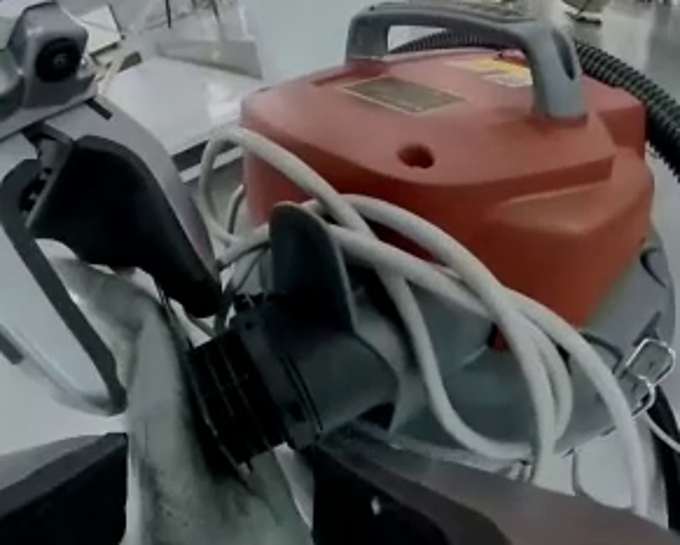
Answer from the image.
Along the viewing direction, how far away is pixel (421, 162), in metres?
0.132m
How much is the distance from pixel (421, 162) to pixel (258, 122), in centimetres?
7.6cm
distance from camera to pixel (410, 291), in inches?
4.8in
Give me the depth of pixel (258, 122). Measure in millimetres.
155mm
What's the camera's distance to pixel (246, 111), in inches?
6.5in
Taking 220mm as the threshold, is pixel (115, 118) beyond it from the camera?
no
